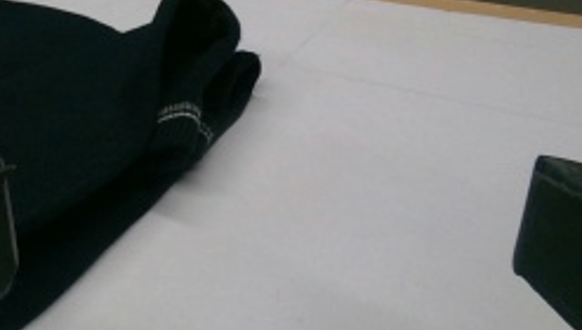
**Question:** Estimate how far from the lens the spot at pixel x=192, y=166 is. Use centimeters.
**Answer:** 23.7 centimeters.

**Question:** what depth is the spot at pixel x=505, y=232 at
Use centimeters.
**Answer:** 21.8 centimeters.

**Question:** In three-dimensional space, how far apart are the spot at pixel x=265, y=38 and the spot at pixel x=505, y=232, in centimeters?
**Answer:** 21.8 centimeters.

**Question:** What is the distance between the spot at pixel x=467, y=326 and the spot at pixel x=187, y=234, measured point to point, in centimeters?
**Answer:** 10.5 centimeters.

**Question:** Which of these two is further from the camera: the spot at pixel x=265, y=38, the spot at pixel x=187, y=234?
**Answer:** The spot at pixel x=265, y=38.

